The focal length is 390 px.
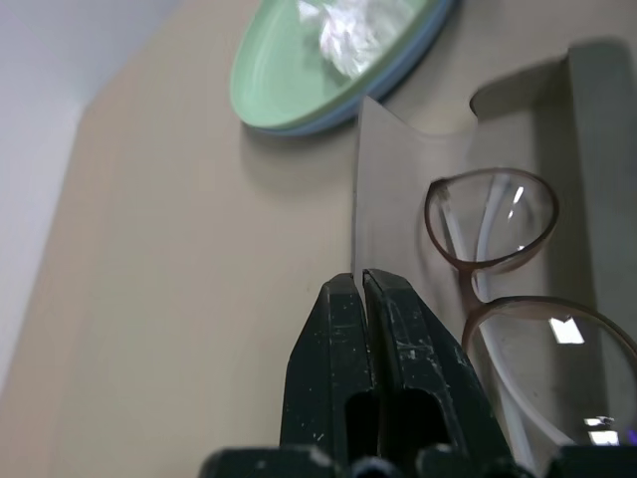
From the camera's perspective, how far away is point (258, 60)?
0.315 m

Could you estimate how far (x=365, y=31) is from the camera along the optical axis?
0.730 feet

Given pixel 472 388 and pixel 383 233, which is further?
pixel 383 233

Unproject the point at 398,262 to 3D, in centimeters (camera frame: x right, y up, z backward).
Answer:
(2.8, -0.8, -13.9)

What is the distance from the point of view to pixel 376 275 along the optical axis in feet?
0.308

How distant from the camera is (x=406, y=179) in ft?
0.531

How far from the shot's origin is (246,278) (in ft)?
0.818

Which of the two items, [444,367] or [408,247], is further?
[408,247]

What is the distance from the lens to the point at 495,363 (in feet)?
0.410

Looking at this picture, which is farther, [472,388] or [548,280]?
[548,280]

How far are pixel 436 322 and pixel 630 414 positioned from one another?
0.067m

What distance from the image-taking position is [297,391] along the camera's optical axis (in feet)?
0.202

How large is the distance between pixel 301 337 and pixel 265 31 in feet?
1.052

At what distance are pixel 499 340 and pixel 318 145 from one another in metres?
0.163

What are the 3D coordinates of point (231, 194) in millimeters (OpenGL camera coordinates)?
(-65, 34, -290)

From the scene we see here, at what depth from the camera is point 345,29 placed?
0.757 feet

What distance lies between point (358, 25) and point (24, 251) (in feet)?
1.765
